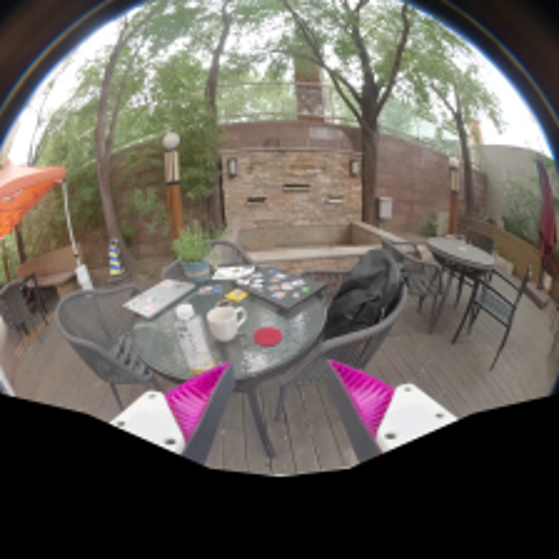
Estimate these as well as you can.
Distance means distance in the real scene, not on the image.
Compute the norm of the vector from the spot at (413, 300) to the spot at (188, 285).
221 centimetres.

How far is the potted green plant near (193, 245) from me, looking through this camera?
97 centimetres.

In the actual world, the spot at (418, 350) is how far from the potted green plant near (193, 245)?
174 centimetres.

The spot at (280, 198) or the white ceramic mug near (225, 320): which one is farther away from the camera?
The spot at (280, 198).

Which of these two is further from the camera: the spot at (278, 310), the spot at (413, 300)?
The spot at (413, 300).

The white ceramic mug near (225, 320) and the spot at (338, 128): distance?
384 centimetres.

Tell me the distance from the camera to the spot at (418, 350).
142 centimetres.

